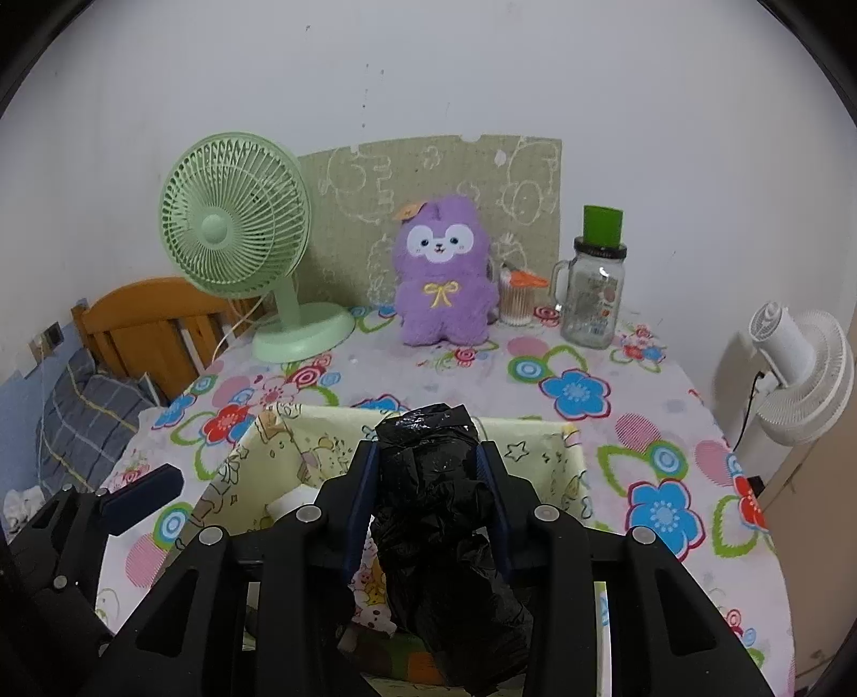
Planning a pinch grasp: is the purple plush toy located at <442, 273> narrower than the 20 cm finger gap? yes
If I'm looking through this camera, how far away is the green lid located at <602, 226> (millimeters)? about 327 mm
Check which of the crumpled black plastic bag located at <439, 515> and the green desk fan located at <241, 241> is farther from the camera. the green desk fan
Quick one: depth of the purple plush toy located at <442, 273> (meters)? about 0.407 m
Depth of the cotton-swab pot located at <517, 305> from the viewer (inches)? about 17.9 in
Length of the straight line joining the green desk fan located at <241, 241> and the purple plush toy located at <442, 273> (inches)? about 9.7 in
